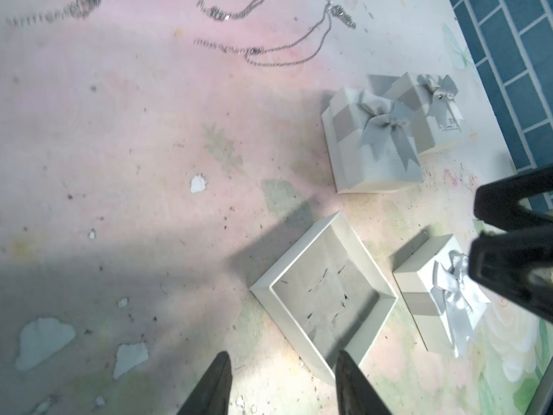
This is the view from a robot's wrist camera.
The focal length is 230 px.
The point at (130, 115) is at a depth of 0.140 metres.
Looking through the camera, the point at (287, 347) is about 0.142 metres away.
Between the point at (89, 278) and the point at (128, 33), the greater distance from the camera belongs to the point at (128, 33).
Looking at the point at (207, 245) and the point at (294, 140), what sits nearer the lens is the point at (207, 245).
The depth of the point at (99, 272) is 0.113 metres.
